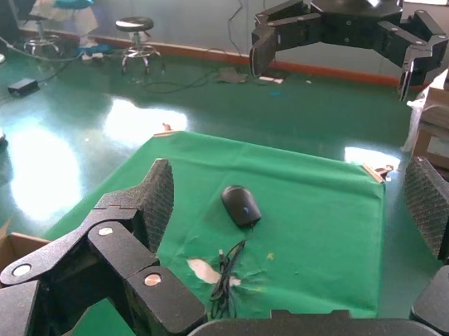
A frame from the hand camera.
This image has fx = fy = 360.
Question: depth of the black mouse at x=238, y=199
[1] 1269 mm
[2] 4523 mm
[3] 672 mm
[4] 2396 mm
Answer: 3

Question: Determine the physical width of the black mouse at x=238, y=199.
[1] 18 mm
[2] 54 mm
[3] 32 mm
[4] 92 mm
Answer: 2

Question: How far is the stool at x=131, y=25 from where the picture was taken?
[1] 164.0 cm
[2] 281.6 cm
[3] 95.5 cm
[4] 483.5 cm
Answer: 2

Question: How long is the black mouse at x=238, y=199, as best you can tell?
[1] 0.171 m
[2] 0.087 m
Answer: 2

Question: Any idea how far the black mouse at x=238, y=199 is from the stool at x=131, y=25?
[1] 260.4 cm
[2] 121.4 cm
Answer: 1

